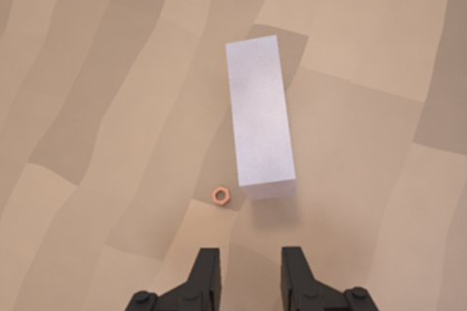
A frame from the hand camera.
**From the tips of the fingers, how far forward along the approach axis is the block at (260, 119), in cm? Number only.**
5.2

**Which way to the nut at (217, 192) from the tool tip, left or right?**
left

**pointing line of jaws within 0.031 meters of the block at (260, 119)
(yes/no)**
No.

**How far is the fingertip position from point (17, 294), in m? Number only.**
0.160

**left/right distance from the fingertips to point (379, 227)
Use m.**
right by 0.071

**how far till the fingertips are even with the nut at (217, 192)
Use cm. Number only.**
6.8

